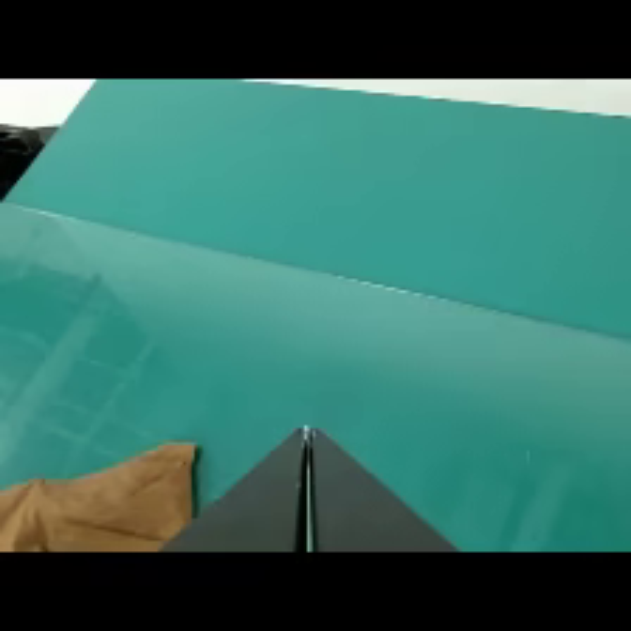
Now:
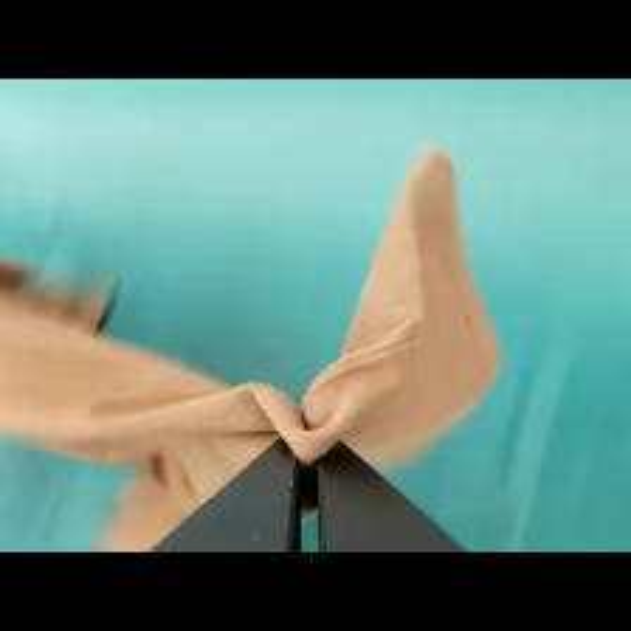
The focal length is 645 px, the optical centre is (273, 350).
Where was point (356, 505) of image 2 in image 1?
on the gripper
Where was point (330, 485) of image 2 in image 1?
on the gripper
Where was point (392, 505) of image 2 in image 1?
on the gripper
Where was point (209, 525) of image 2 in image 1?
on the gripper
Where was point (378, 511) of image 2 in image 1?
on the gripper
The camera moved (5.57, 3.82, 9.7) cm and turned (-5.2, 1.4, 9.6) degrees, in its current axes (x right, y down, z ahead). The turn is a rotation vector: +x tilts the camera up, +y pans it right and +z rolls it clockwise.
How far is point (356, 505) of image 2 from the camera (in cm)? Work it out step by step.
In image 1: it moves with the camera, so can't triangulate
Depth ≈ 11.9 cm
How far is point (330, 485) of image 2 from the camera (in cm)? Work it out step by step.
In image 1: it moves with the camera, so can't triangulate
Depth ≈ 13.0 cm
